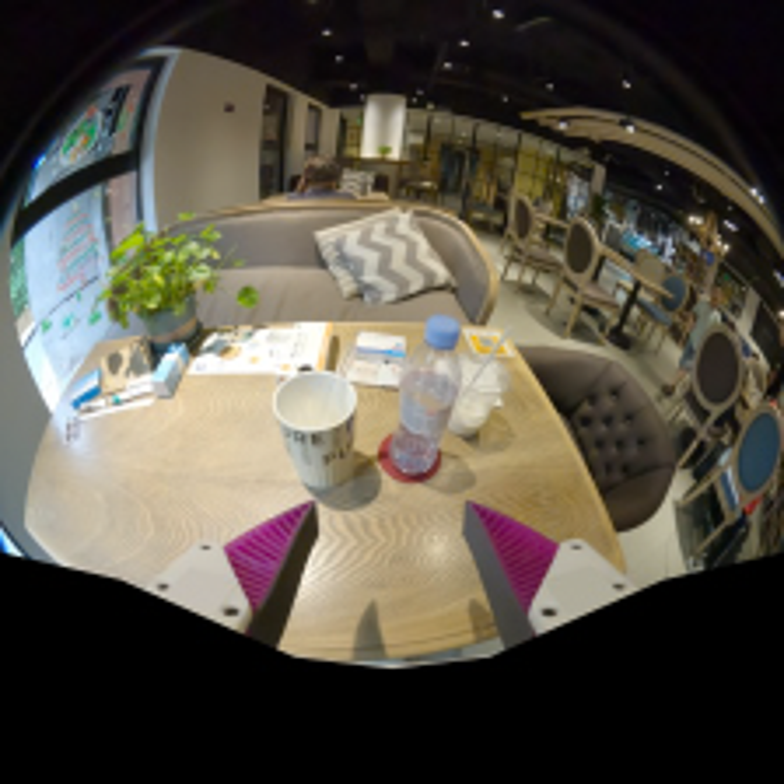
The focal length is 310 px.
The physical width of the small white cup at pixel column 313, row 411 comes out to 71 mm.
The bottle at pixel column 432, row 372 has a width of 49 mm.
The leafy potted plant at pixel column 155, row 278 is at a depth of 395 mm.
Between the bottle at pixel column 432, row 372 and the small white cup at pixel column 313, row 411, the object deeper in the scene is the small white cup.
